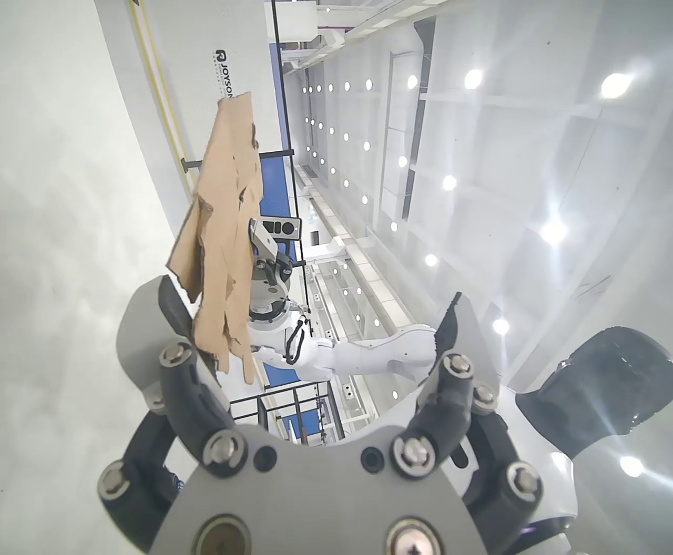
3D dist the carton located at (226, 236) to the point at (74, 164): 0.3 metres
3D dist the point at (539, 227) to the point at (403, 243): 2.7 metres
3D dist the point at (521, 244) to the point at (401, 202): 2.6 metres
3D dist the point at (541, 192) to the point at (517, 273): 1.2 metres
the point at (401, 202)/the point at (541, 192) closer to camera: The point at (541, 192)
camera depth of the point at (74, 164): 0.3 metres
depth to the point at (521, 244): 3.6 metres
